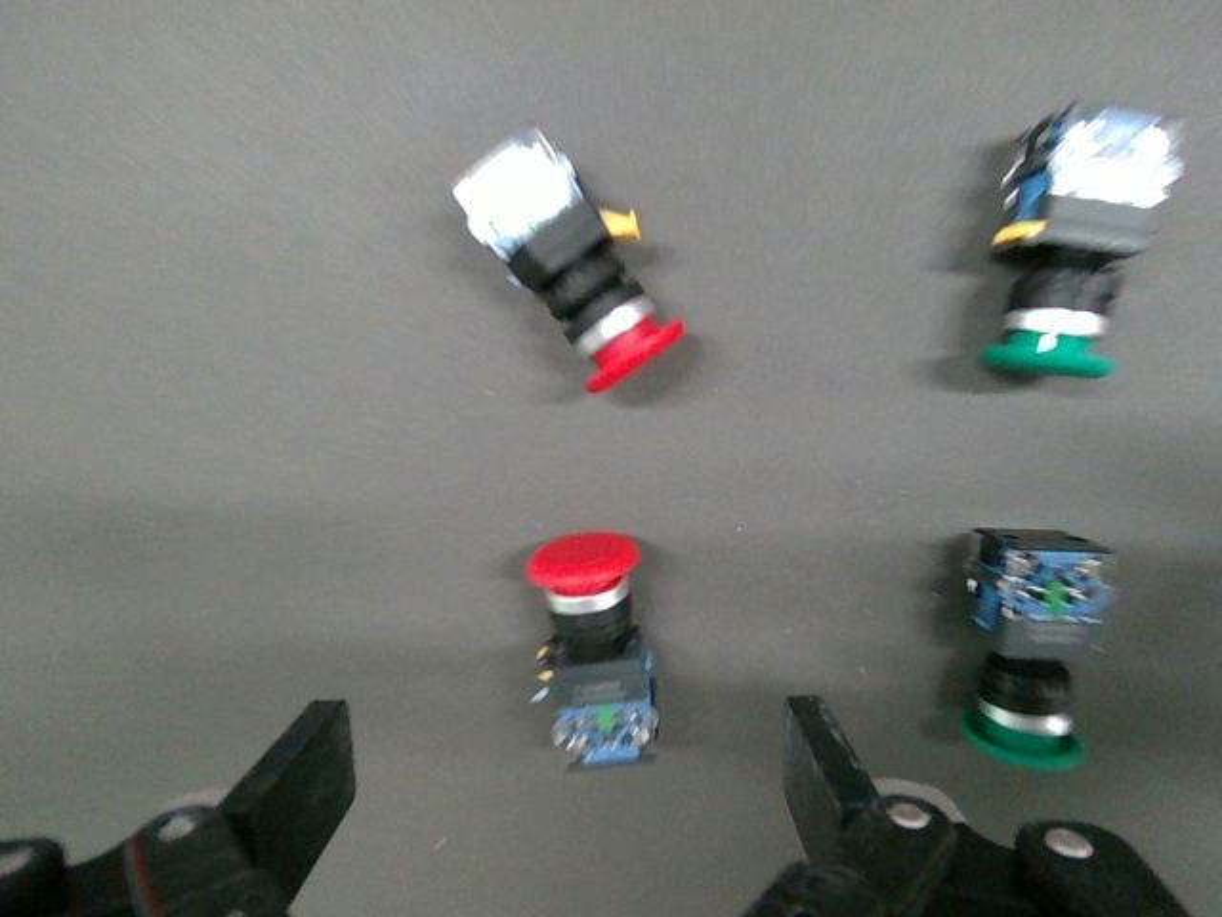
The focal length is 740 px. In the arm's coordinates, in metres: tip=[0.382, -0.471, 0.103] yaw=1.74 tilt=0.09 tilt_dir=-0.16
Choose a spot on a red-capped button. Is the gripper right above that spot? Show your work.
Red-capped button: at (587, 562)
Spot straight below the gripper: (593, 609)
Offset right in the image ≈ -0.003 m
Offset up in the image ≈ 0.015 m
Image right, in the arm's axes = (cos(yaw), sin(yaw)) = (cos(1.74), sin(1.74)) = (-0.168, 0.986)
Image up, in the arm's axes = (-sin(yaw), cos(yaw)) = (-0.986, -0.168)
Move = offset right × image right + offset up × image up = -0.003 × (-0.168, 0.986) + 0.015 × (-0.986, -0.168) = (-0.014, -0.005) m
New position = tip + move = (0.382, -0.471) + (-0.014, -0.005) = (0.368, -0.476) m
Distance to move = √((-0.014)² + (-0.005)²) = 0.015 m
Lined up (within 0.02 m)? 0.015 < 0.02, so yes
